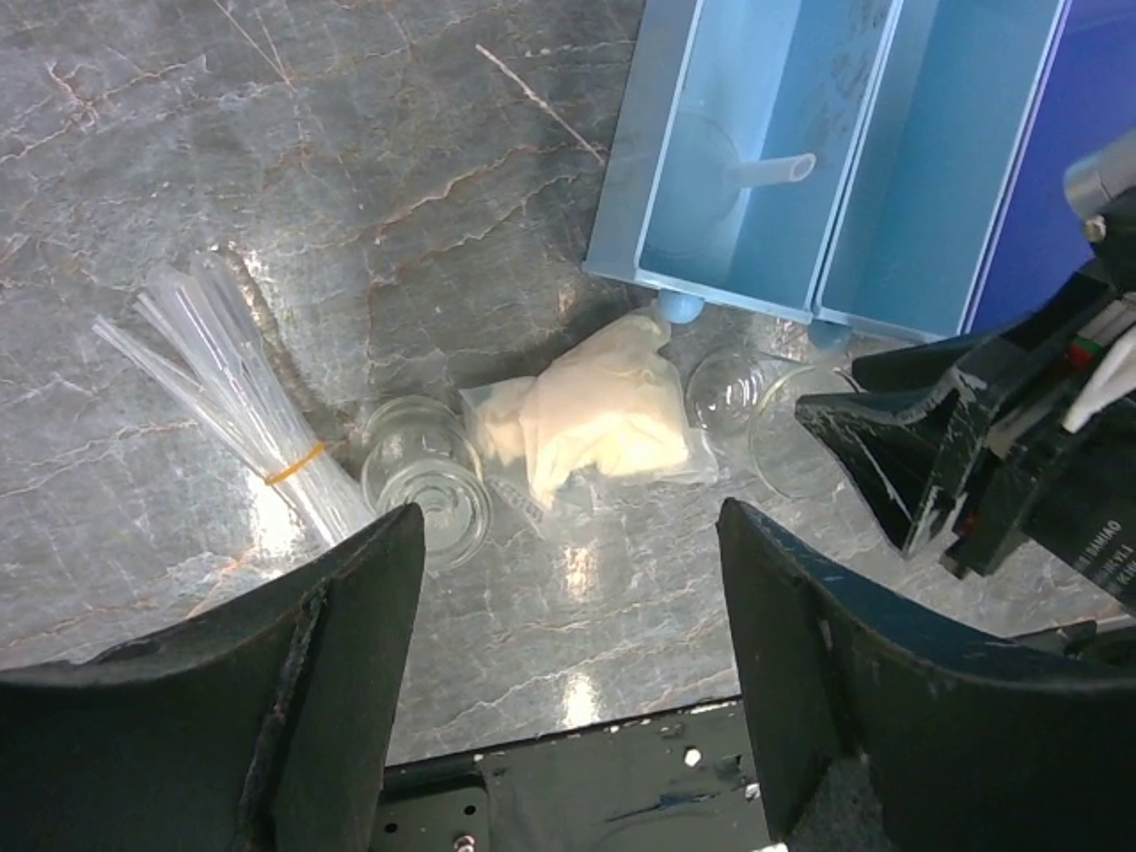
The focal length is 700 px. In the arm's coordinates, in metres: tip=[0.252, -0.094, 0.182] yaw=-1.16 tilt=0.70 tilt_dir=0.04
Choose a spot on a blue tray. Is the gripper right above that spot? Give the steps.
Blue tray: pixel (909, 96)
Where the gripper would land: (467, 392)
Error right in the image ≈ 0.223 m
Error up in the image ≈ 0.131 m
Image right, in the arm's axes = (cos(yaw), sin(yaw)) = (cos(-1.16), sin(-1.16)) = (0.399, -0.917)
Image up, in the arm's axes = (-sin(yaw), cos(yaw)) = (0.917, 0.399)
Move = error right · image right + error up · image up = 0.223 · (0.399, -0.917) + 0.131 · (0.917, 0.399) = (0.209, -0.152) m
Goal = tip + move = (0.252, -0.094) + (0.209, -0.152) = (0.461, -0.246) m
Distance to move = √(0.209² + (-0.152)²) = 0.258 m
Lined up (within 0.02 m)? 0.258 ≥ 0.02, so no
